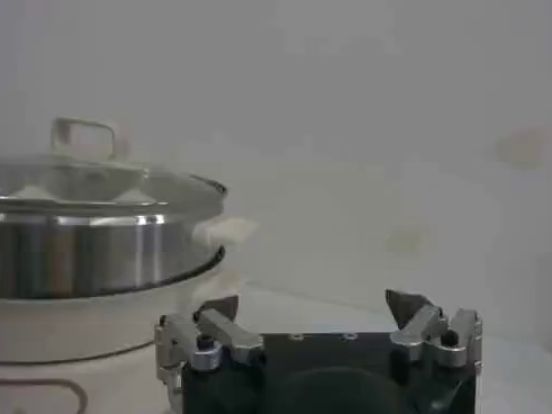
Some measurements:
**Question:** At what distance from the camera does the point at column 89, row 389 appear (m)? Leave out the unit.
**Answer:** 0.298

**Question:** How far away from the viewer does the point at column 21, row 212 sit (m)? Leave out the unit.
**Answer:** 0.267

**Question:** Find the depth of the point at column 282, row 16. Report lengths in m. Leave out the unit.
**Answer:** 0.614

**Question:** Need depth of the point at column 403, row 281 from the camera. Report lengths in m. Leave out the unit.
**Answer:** 0.631

